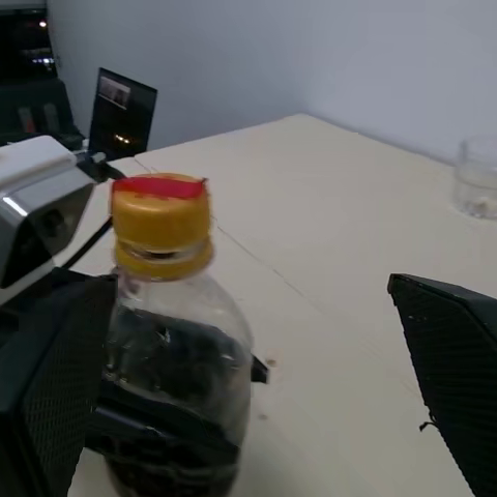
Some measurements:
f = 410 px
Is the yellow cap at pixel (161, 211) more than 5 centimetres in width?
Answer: no
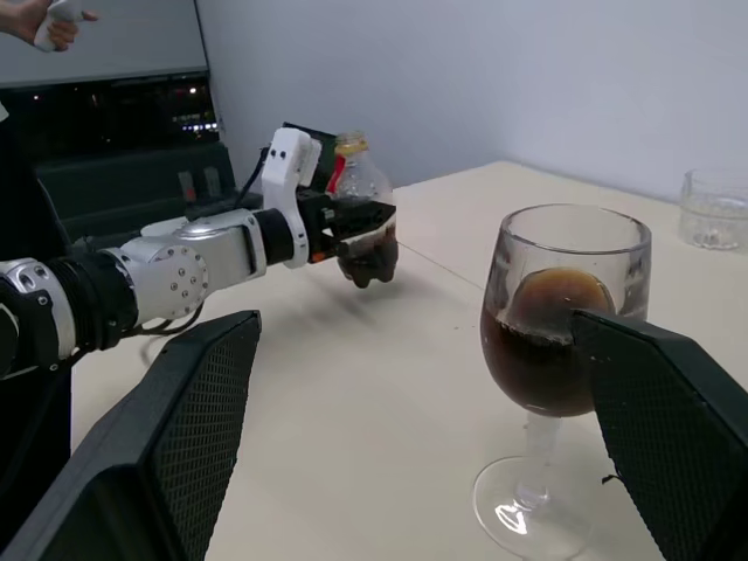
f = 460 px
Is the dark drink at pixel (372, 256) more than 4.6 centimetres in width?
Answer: yes
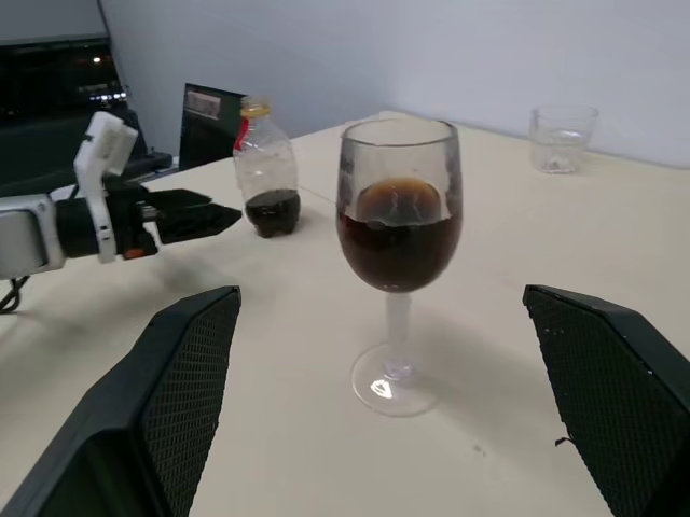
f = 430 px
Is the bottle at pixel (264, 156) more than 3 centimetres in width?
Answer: yes
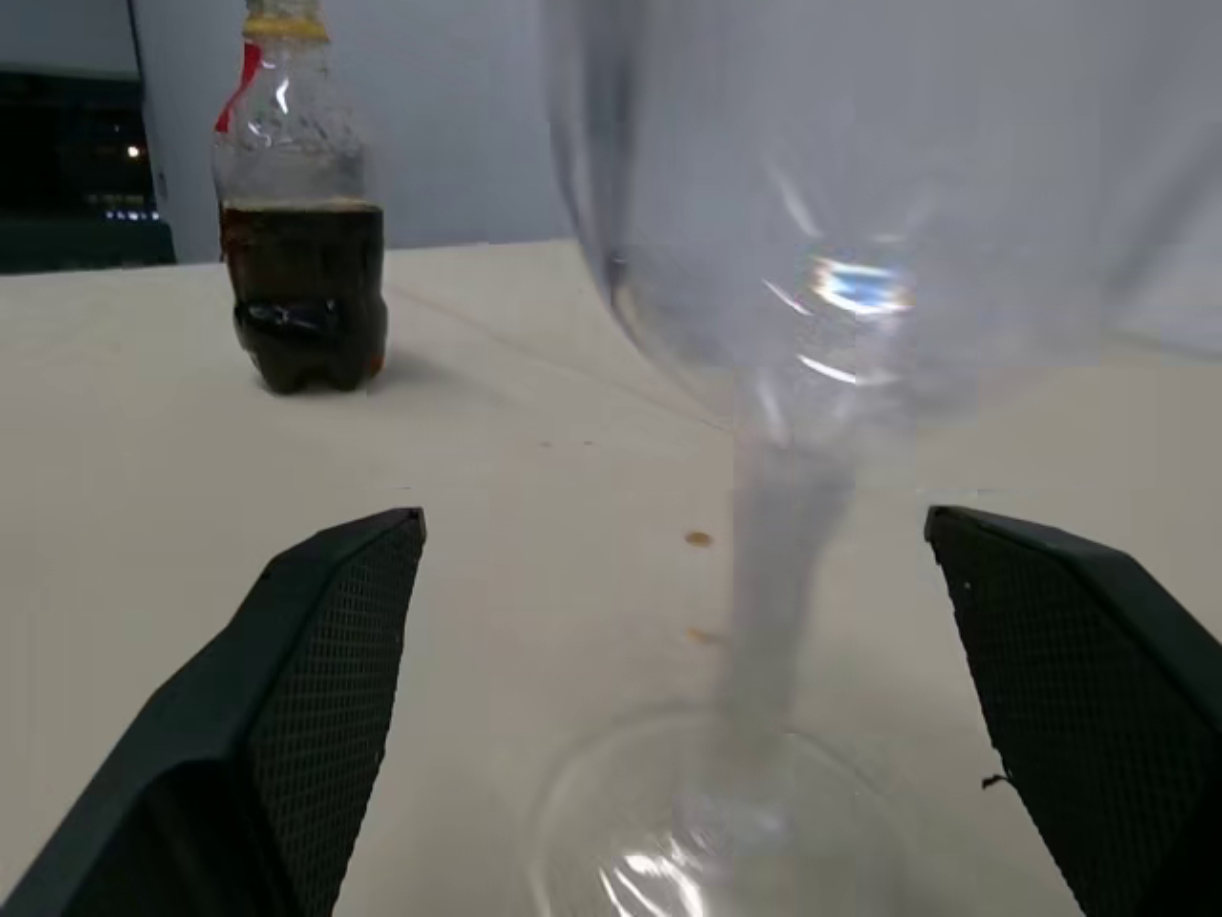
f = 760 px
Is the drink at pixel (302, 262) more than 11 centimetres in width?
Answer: no
